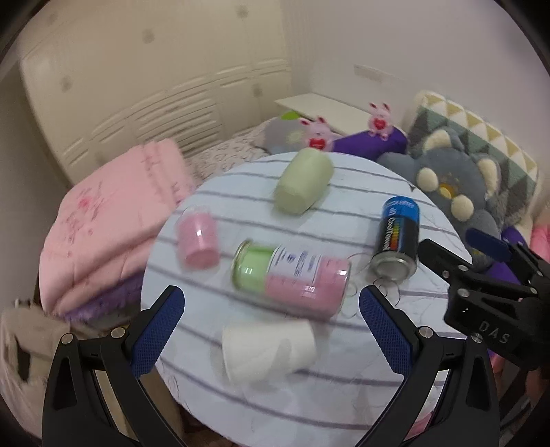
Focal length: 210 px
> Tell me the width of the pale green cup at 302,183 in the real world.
approx. 7.5cm
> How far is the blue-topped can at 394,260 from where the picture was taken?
approx. 22.0cm
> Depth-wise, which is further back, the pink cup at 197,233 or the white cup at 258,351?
the pink cup
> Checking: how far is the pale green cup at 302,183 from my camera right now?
approx. 32.2cm
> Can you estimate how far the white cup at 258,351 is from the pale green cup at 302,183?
approx. 24.4cm
